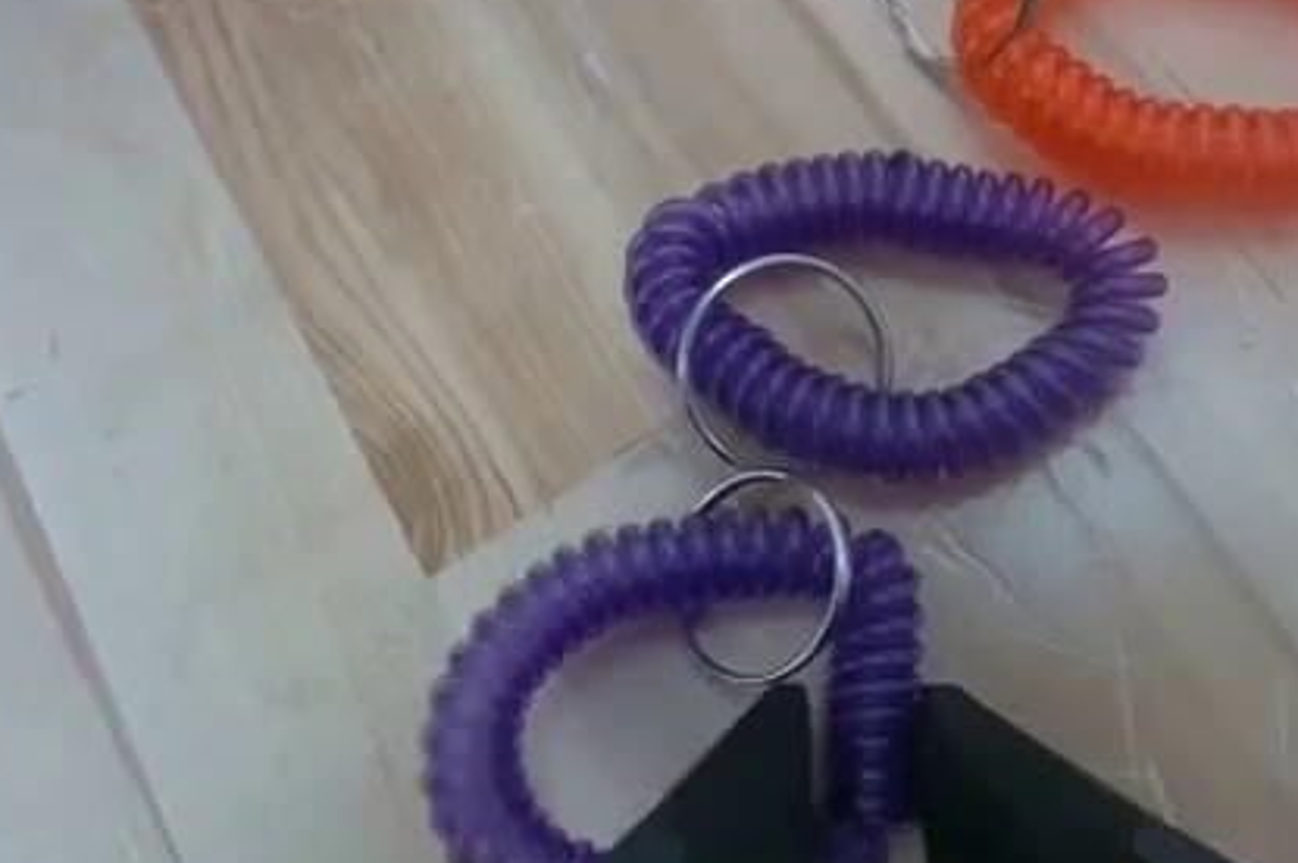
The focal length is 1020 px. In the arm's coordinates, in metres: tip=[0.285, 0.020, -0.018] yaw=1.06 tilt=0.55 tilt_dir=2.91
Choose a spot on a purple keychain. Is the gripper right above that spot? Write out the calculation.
Purple keychain: pixel (849, 198)
Going straight down, the gripper lands at: (866, 721)
Gap right in the picture: about -0.001 m
Gap up in the picture: about 0.058 m
Picture right, in the arm's axes = (cos(yaw), sin(yaw)) = (cos(1.06), sin(1.06)) = (0.489, 0.872)
Picture up, in the arm's axes = (-sin(yaw), cos(yaw)) = (-0.872, 0.489)
Move = gap right * picture right + gap up * picture up = -0.001 * (0.489, 0.872) + 0.058 * (-0.872, 0.489) = (-0.051, 0.027) m
Target = tip + move = (0.285, 0.020) + (-0.051, 0.027) = (0.234, 0.047) m
Length of the move = sqrt((-0.051)^2 + 0.027^2) = 0.058 m
Lined up (within 0.02 m)? 0.058 >= 0.02, so no
